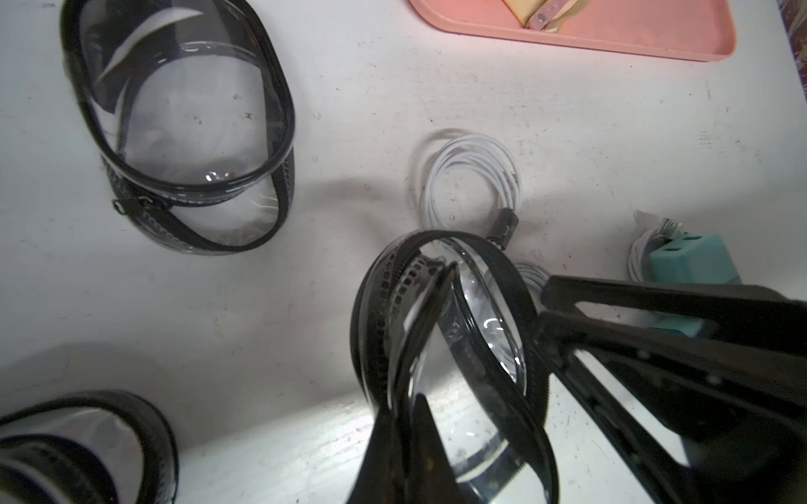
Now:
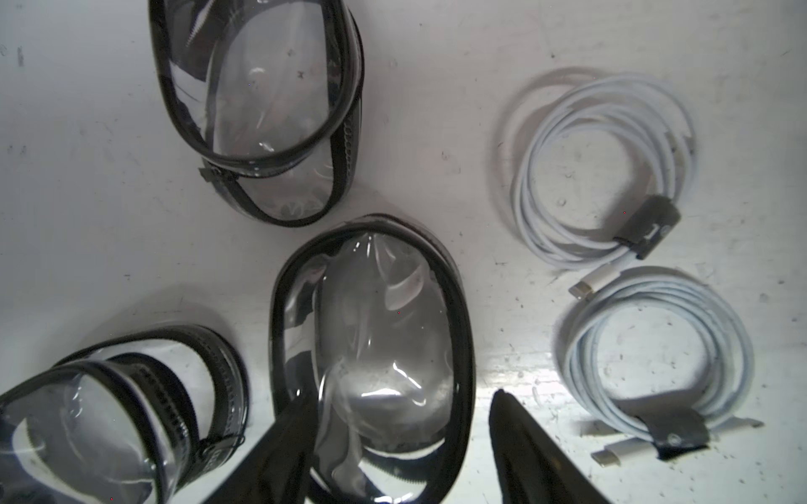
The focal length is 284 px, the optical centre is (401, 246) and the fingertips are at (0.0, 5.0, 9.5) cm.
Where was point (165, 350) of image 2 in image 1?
[63, 423]
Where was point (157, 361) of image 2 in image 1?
[56, 437]
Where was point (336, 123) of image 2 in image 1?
[283, 157]
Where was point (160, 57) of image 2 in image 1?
[77, 85]
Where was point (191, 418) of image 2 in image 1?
[111, 496]
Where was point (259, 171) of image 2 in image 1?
[204, 198]
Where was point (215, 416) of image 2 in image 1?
[143, 491]
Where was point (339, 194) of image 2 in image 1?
[283, 220]
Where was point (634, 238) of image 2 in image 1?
[499, 235]
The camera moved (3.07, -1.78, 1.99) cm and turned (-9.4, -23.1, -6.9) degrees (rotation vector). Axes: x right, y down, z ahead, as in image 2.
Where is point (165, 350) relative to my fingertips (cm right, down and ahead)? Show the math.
Same point in image 1: (63, 423)
Lens distortion: small
Corrected for the turn = (63, 423) rotated by (9.4, 23.1, 6.9) degrees = (258, 304)
Parallax in x = 258 - 165 = 93 px
Pixels from centre = 258 - 401 = -143 px
Depth = (focal length * move right - pixels from centre * move ahead) / parallax = (284 * 3.07 - (-143) * 1.99) / 93 = (871.88 - (-284.57)) / 93 = 1156.45 / 93 = 12.4 cm
Right of the camera: about -10.3 cm
Down from the camera: about 4.3 cm
Offset = (right, down, depth) - fingertips = (-10.3, 4.3, 12.4) - (0.0, 5.0, 9.5) = (-10.3, -0.7, 2.9) cm
Between the fingers? no
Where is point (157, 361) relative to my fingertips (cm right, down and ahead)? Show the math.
Same point in image 1: (56, 437)
Lens distortion: small
Corrected for the turn = (56, 437) rotated by (9.4, 23.1, 6.9) degrees = (255, 311)
Parallax in x = 255 - 157 = 98 px
Pixels from centre = 255 - 401 = -146 px
Depth = (focal length * move right - pixels from centre * move ahead) / parallax = (284 * 3.07 - (-146) * 1.99) / 98 = (871.88 - (-290.54)) / 98 = 1162.42 / 98 = 11.9 cm
Right of the camera: about -10.3 cm
Down from the camera: about 4.5 cm
Offset = (right, down, depth) - fingertips = (-10.3, 4.5, 11.9) - (0.0, 5.0, 9.5) = (-10.3, -0.5, 2.4) cm
Between the fingers? no
